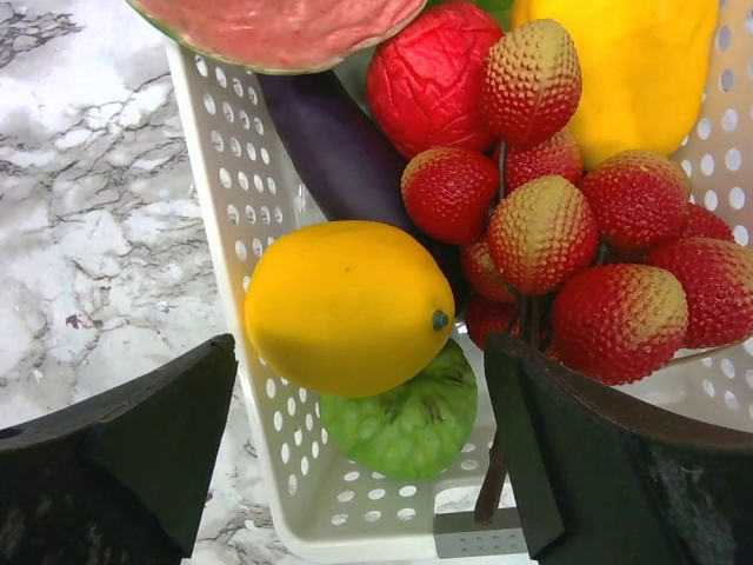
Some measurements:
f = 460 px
Say whether the basket @ x=338, y=512 is left of the gripper. Return JSON.
Answer: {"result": true}
In this image, is the food @ x=406, y=432 less than 0.1 m from the tips of the fingers? Return JSON.
Answer: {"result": true}
